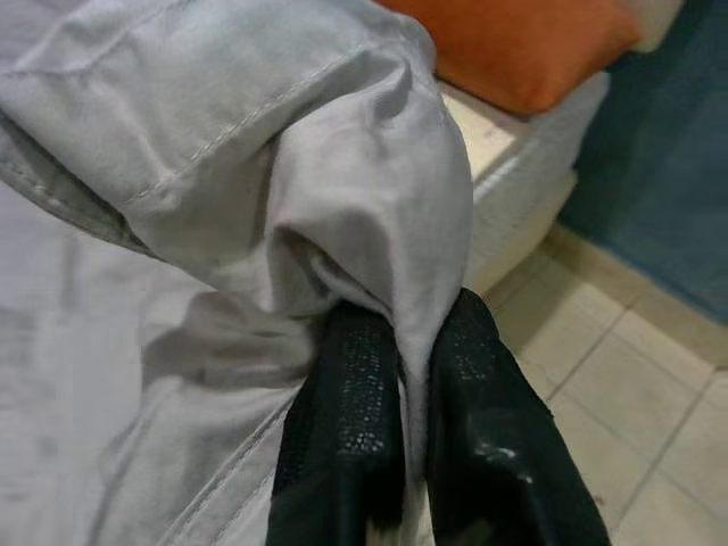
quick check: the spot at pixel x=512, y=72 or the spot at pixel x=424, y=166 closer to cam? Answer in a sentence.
The nearer one is the spot at pixel x=424, y=166.
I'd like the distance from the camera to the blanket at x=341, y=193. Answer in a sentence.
Its depth is about 73 millimeters.
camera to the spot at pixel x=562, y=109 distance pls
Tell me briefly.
595 millimeters, roughly.
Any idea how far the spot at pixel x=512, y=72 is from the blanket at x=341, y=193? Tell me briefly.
Around 539 millimeters, point to point.
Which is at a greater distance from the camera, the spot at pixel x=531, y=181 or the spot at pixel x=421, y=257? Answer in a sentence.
I'd go with the spot at pixel x=531, y=181.
